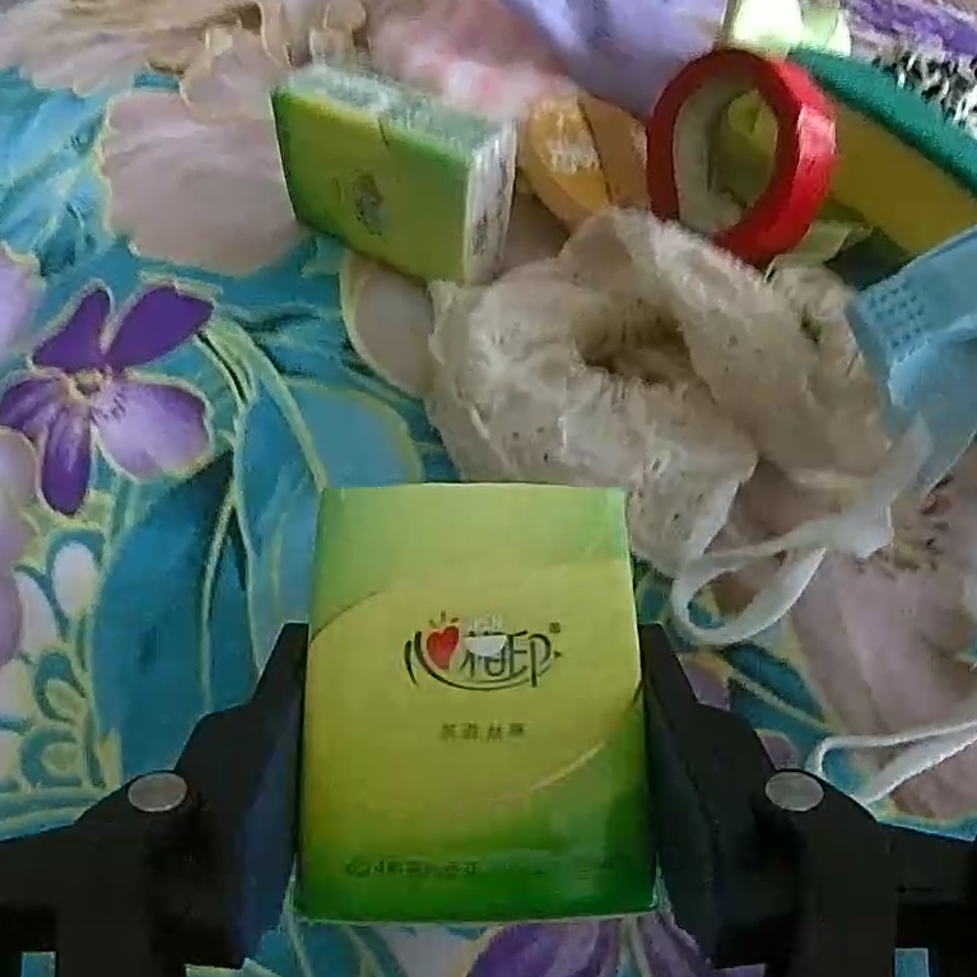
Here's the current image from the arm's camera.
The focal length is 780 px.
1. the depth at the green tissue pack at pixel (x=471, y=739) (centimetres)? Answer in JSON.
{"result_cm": 9.5}
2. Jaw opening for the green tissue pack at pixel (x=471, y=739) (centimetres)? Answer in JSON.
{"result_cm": 4.4}
